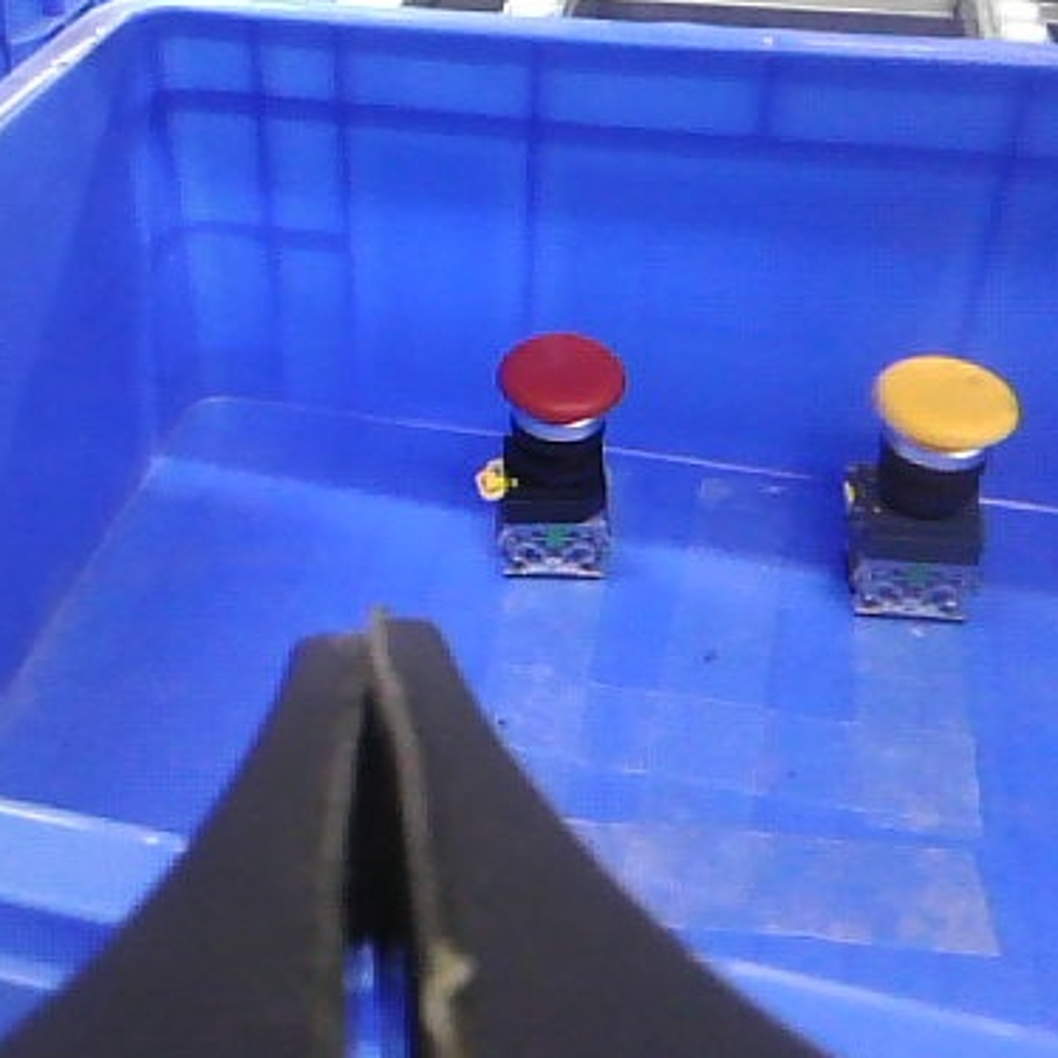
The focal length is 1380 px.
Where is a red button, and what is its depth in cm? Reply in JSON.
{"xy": [561, 377], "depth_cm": 40.5}
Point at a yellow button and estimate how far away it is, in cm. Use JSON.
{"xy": [937, 400], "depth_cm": 38.5}
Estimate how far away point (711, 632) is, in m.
0.419
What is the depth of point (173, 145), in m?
0.464
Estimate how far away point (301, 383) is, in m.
0.508
